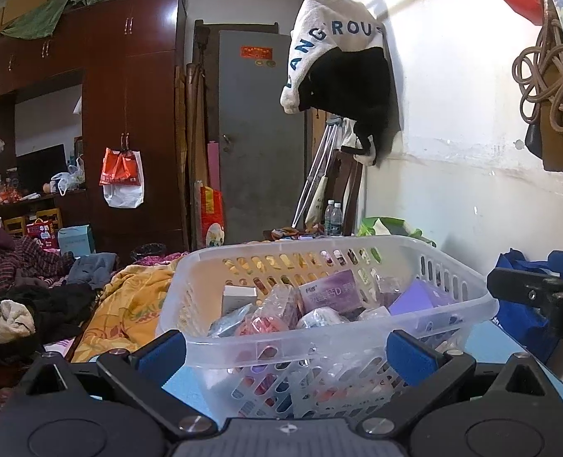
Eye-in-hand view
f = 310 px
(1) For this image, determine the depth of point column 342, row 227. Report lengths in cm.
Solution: 164 cm
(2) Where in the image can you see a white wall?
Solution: column 472, row 183
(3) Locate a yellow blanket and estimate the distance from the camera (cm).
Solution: column 132, row 304, 95 cm
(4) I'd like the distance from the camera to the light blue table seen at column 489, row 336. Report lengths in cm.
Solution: 35 cm
